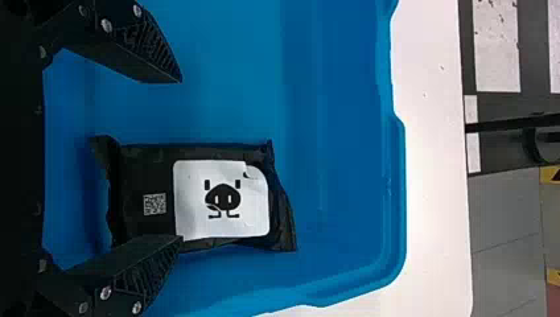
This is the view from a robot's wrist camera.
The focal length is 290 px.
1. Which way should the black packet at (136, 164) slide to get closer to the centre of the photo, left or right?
right
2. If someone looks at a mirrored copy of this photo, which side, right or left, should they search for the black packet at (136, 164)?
right
